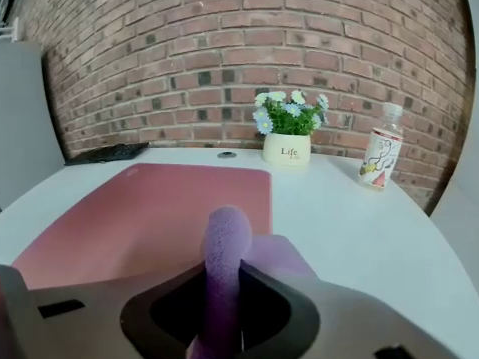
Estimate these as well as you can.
Q: Estimate the small flower pot's real width, not how big it looks in the image. A rough figure will do.
A: About 3 inches, judging by the image.
